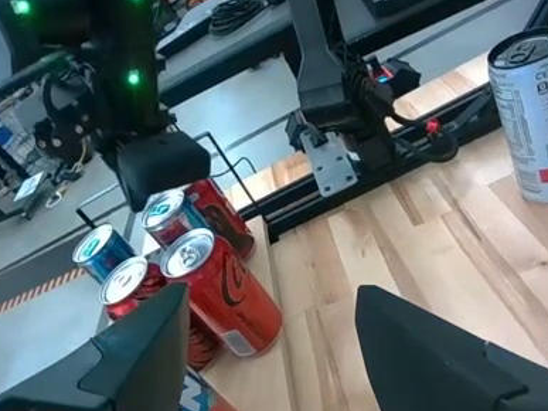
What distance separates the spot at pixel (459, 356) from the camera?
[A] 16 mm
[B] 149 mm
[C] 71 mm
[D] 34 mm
[C] 71 mm
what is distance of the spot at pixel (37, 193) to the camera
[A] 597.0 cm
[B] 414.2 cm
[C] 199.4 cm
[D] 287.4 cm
[B] 414.2 cm
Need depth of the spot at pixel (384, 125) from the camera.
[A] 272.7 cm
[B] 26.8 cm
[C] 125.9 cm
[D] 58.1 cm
[D] 58.1 cm
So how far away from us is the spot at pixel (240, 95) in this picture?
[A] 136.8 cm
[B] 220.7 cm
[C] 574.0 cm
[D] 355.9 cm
[D] 355.9 cm
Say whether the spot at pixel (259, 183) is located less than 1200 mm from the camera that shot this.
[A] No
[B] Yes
[B] Yes
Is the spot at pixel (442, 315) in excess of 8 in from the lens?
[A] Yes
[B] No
[A] Yes
